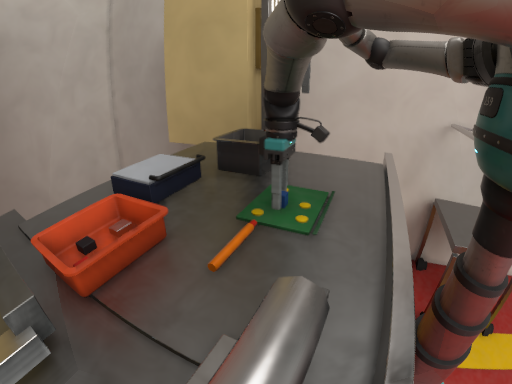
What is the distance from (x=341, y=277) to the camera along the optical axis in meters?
0.361

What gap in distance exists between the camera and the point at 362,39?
20.83 inches

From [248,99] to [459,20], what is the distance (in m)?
1.056

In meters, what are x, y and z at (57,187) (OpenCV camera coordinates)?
(-1.828, -0.041, 1.943)

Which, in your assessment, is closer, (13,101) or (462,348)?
(462,348)

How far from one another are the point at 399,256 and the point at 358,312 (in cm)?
10.1

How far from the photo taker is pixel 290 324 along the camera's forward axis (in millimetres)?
170

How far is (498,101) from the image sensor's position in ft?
0.747

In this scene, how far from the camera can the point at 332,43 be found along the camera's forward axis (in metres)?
1.367

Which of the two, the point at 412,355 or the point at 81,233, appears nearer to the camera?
the point at 412,355

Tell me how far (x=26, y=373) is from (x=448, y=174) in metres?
1.899

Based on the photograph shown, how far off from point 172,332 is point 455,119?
169.7 centimetres

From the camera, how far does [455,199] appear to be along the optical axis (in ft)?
4.471

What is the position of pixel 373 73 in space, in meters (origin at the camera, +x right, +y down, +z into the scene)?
(0.693, -0.699, 1.337)

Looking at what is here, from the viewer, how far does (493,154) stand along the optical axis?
9.70 inches

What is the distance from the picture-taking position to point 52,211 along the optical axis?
0.536 metres

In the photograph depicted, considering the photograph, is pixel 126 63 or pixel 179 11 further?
pixel 126 63

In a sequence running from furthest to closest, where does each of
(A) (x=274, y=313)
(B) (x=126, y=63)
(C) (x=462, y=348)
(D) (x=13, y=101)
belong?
(B) (x=126, y=63)
(D) (x=13, y=101)
(C) (x=462, y=348)
(A) (x=274, y=313)

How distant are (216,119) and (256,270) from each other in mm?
986

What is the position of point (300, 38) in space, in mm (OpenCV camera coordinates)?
(46, -158, 236)

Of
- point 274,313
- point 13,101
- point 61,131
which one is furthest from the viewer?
point 61,131

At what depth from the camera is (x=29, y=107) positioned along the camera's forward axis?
5.022ft

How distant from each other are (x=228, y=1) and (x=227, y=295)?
1.189 meters
